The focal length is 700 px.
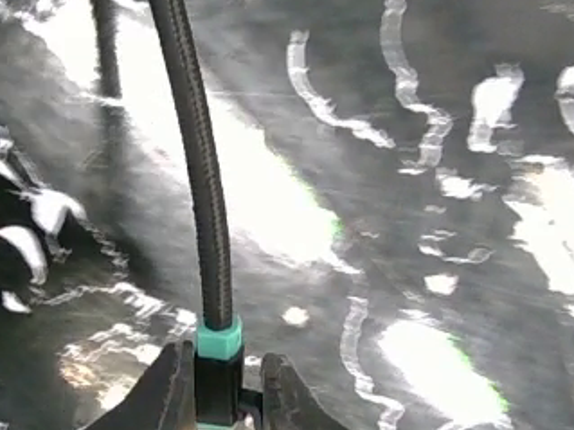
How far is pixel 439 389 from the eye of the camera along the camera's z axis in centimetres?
23.1

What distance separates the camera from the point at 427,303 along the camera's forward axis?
21.8 cm

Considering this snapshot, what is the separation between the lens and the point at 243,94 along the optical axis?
0.566ft

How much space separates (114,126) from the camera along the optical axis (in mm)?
161

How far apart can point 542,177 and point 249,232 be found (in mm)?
99

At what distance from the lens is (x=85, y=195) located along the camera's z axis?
0.161 m

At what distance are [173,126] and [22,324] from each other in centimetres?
6.0

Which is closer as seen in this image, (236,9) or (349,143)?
(236,9)

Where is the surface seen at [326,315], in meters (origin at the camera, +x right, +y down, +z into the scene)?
(0.011, 0.029, 0.202)

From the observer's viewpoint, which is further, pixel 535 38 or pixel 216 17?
pixel 535 38

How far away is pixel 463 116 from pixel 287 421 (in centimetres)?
12.8

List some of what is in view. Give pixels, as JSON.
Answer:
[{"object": "black cable", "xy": [184, 107]}]

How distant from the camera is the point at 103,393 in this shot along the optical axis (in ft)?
0.581

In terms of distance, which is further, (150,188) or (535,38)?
(535,38)

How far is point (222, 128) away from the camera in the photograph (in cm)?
17.2

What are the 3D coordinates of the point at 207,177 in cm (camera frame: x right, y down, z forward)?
(-1.5, -0.7, 13.6)

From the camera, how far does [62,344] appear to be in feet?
0.553

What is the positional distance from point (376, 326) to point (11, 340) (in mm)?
105
